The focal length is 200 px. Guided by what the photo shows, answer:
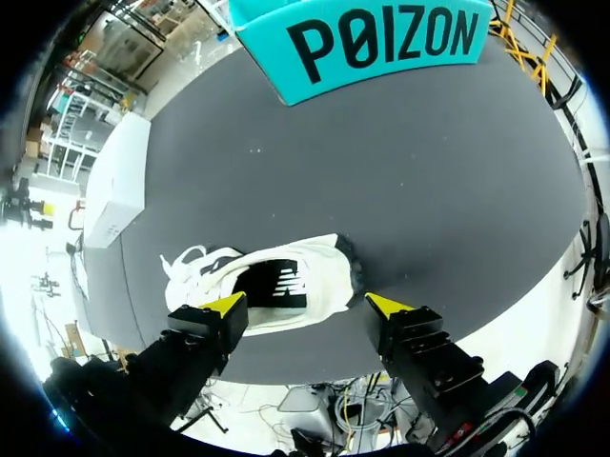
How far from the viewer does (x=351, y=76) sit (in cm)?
23.3

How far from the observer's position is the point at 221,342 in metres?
0.08

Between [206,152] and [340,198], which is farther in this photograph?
[206,152]

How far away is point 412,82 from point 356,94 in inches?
3.82

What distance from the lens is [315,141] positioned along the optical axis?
0.841ft

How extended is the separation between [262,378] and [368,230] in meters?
0.28

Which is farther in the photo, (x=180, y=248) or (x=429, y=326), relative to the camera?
(x=180, y=248)

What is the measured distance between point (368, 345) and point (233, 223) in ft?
0.81

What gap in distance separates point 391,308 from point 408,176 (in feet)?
0.60

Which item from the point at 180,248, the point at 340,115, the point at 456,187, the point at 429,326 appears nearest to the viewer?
the point at 429,326

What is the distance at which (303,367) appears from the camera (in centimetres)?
23.1

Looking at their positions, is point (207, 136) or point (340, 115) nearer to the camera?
point (340, 115)

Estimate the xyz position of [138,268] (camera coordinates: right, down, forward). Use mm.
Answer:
(-415, 110, 361)

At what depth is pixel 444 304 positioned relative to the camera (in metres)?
0.19

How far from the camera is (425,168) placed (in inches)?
8.39

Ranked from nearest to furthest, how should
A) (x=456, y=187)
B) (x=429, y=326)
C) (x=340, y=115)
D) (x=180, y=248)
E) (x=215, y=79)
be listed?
(x=429, y=326) → (x=456, y=187) → (x=340, y=115) → (x=180, y=248) → (x=215, y=79)

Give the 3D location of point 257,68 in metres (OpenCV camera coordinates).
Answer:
(-0.099, -0.317, 0.309)

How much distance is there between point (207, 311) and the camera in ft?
0.27

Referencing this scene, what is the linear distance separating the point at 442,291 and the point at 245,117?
1.280 feet

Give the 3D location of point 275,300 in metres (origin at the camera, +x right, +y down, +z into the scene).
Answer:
(-0.035, 0.086, 0.216)

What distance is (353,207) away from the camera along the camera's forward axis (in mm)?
235

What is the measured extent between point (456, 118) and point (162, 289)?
1.978ft

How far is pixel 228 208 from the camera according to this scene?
0.29 metres
